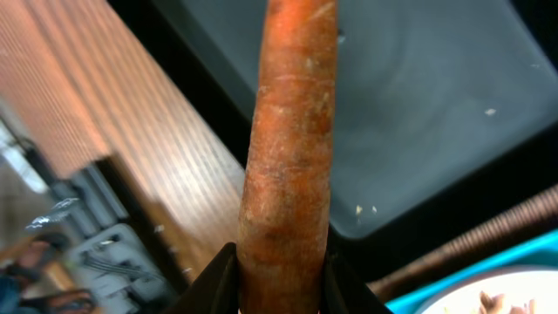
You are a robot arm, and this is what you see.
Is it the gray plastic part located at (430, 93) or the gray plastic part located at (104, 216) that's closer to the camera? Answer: Comparing the gray plastic part located at (430, 93) with the gray plastic part located at (104, 216), the nearer to the camera is the gray plastic part located at (430, 93).
